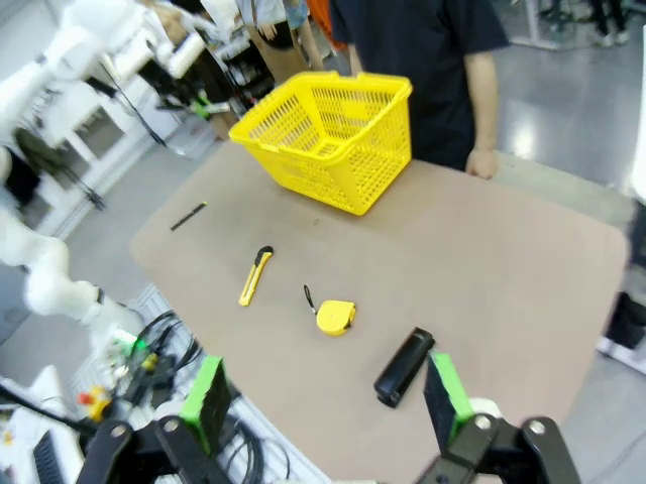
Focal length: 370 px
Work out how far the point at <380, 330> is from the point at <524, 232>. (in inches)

Close to 12.0 in.

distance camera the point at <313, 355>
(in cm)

About 59.4 cm from the camera.

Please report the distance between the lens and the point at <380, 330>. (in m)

0.574 m, roughly.

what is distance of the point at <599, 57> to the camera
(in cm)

Around 214.7 cm.

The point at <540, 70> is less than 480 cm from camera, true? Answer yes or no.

Yes.

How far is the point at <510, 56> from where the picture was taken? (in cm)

It's 256.9 cm away.

